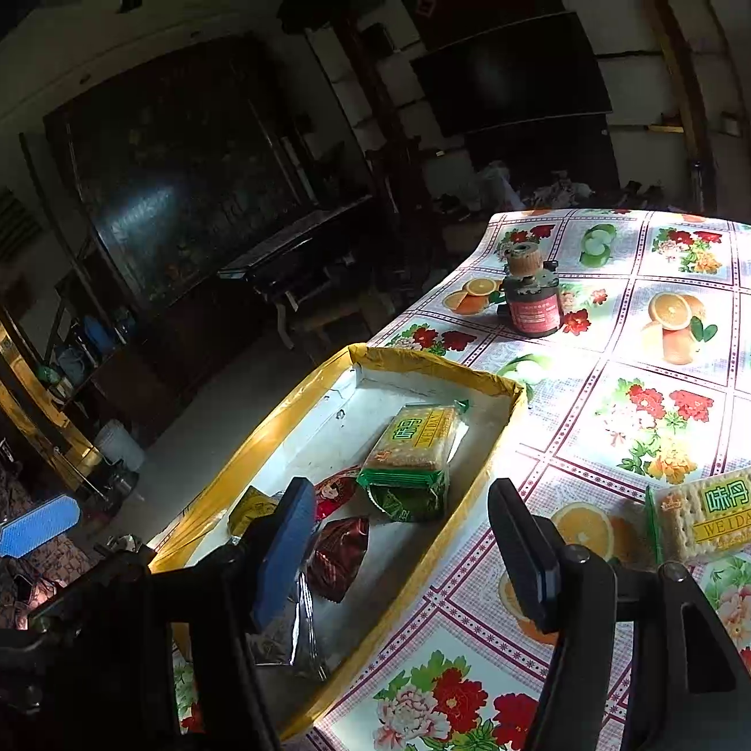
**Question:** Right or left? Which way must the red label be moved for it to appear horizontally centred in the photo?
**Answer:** left

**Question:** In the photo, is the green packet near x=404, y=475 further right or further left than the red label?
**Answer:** left

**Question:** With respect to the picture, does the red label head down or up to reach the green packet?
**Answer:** down

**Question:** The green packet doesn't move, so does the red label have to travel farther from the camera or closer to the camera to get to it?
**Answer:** closer

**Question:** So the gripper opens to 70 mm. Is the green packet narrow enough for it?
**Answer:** yes

